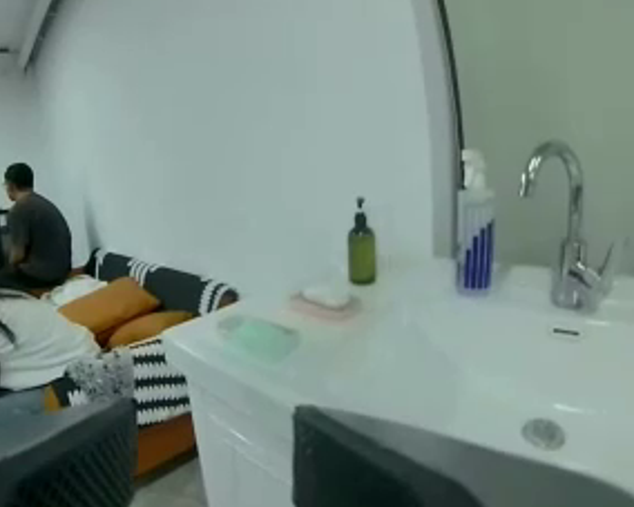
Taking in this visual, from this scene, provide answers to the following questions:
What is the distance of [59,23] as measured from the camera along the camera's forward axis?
1.803 m

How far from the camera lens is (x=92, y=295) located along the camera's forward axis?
4.190 feet

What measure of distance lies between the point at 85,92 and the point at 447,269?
223.5 centimetres

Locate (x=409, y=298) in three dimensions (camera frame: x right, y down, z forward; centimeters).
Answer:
(18.2, 8.6, 67.5)

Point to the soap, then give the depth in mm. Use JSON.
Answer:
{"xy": [327, 300], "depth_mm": 626}

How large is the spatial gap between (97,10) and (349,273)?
2.087 m

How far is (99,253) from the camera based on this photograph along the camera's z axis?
6.081 ft

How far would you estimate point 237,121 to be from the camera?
979 mm

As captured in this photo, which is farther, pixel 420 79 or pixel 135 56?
pixel 135 56

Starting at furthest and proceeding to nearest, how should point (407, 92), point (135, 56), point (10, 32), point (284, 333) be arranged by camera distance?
point (10, 32), point (135, 56), point (407, 92), point (284, 333)

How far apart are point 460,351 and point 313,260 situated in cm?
51.9

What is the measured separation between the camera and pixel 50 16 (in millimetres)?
1922

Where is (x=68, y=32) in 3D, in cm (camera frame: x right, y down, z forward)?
(-173.3, -168.0, 171.8)

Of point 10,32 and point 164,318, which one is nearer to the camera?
point 164,318

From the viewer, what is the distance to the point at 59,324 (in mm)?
765

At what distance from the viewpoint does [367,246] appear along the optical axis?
735mm

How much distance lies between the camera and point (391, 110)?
712 mm

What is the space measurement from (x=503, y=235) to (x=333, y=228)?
0.405 m
